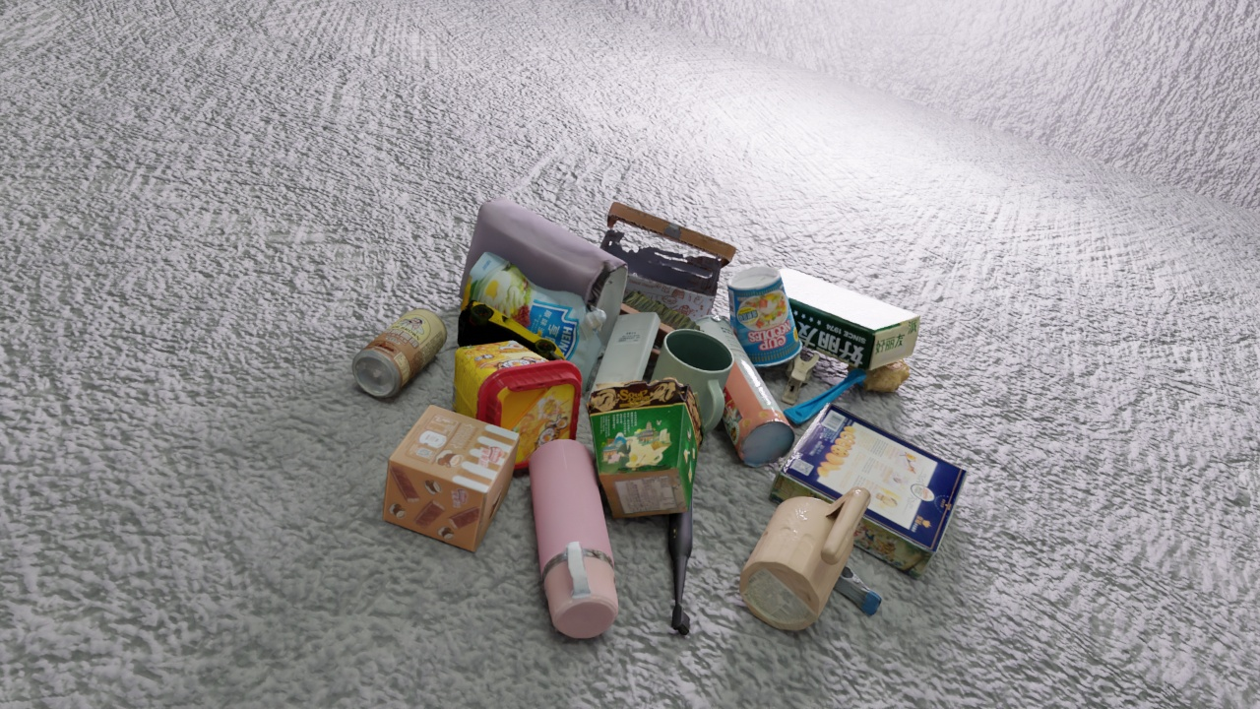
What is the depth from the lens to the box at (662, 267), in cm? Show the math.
Opposite edges: (600, 244), (718, 287)
Real size across the line of sight ≈ 17.1 cm
Size in the image = sqrt((718 - 600)^2 + (287 - 244)^2) = 126 px
Focal length ≈ 900 px
Depth = focal length * real size / size in the image = 900 * 17.1 / 126 = 122.1 cm
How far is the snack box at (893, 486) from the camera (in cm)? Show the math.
Opposite edges: (791, 450), (945, 531)
Real size across the line of sight ≈ 19.7 cm
Size in the image = sqrt((945 - 791)^2 + (531 - 450)^2) = 174 px
Depth = focal length * real size / size in the image = 900 * 19.7 / 174 = 101.9 cm
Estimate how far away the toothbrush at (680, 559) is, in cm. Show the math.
Opposite edges: (681, 512), (681, 635)
Real size across the line of sight ≈ 12.1 cm
Size in the image = 635 - 512 = 123 px
Depth = focal length * real size / size in the image = 900 * 12.1 / 123 = 88.5 cm
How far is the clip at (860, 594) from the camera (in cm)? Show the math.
Opposite edges: (839, 576), (879, 607)
Real size across the line of sight ≈ 5.0 cm
Size in the image = sqrt((879 - 839)^2 + (607 - 576)^2) = 51 px
Depth = focal length * real size / size in the image = 900 * 5.0 / 51 = 88.2 cm
